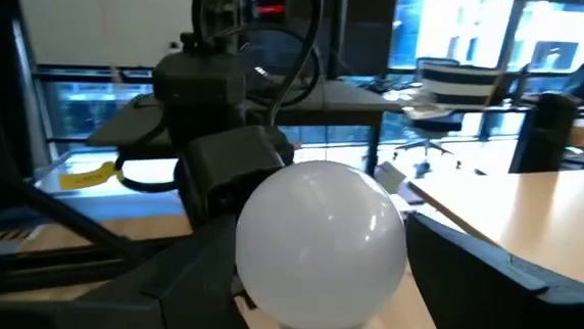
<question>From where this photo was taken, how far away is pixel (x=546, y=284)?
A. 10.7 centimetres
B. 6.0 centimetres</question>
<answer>B</answer>
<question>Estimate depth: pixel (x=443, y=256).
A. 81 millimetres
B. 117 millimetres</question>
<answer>A</answer>
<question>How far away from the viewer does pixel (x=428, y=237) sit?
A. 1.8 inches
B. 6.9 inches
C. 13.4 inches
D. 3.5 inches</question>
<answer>D</answer>
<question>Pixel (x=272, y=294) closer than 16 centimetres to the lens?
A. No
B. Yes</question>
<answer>B</answer>
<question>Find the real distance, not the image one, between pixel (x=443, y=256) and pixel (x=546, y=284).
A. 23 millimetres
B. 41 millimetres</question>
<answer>A</answer>
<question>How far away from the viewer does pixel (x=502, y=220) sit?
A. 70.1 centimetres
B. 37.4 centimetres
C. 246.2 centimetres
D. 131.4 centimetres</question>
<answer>A</answer>
